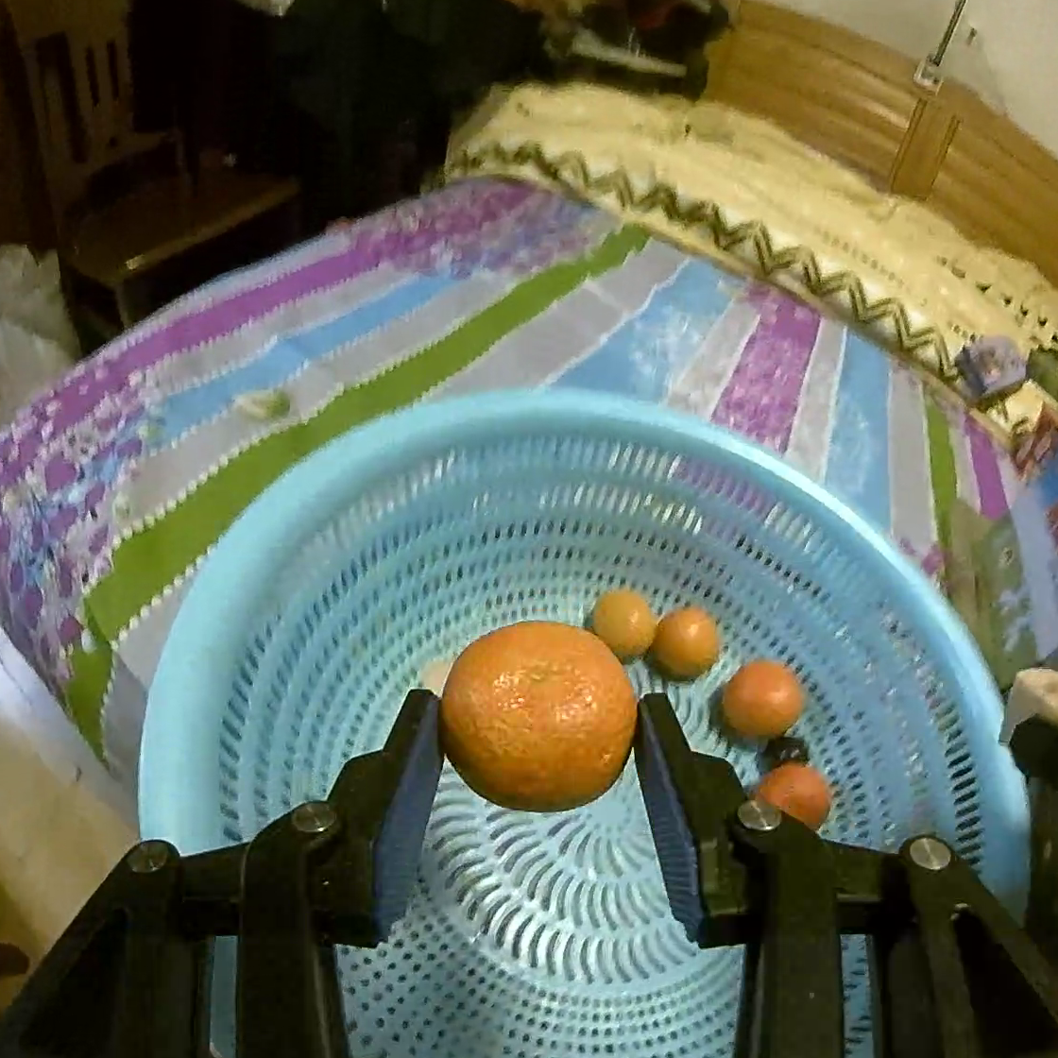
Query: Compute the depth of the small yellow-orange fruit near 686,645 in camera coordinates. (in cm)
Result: 30.3 centimeters
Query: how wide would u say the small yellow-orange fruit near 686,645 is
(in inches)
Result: 1.5 inches
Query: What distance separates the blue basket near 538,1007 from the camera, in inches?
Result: 7.5 inches
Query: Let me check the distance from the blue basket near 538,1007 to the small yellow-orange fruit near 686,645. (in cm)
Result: 19.7 centimeters
